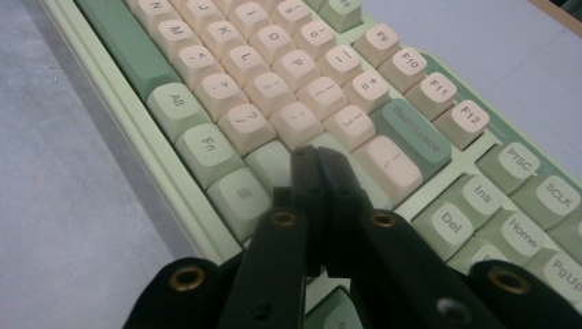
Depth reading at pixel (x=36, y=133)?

around 12.7 cm

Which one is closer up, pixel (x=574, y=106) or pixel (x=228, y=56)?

pixel (x=228, y=56)

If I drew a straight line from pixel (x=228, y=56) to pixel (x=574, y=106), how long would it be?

around 25.7 cm

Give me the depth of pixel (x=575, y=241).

around 11.6 cm

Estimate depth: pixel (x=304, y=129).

around 12.0 cm

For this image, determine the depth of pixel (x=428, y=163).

around 12.1 cm

